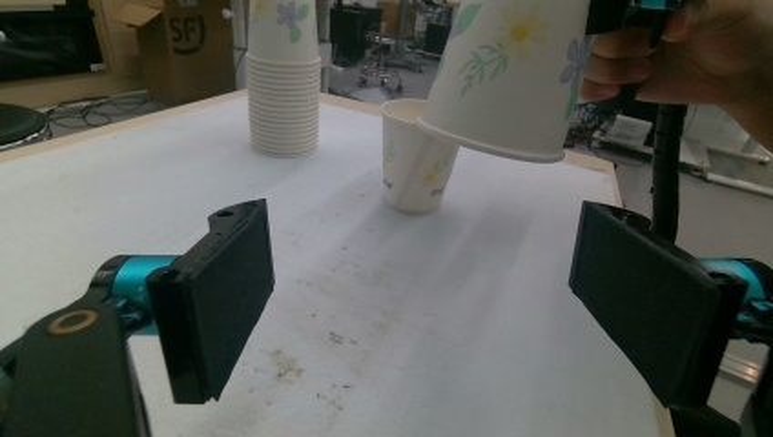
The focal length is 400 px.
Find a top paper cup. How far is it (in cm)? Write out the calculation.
Position in the image: (283, 19)
Edge pixels: (248, 30), (316, 30)
Apparent size = 316 - 248 = 68 px
Actual size ≈ 6.1 cm
Depth = focal length * actual size / apparent size = 400 * 6.1 / 68 = 35.9 cm
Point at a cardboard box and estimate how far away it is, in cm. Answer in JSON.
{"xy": [183, 28], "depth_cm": 216.7}
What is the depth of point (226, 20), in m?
2.359
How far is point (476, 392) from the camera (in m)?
0.196
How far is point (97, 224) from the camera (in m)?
0.278
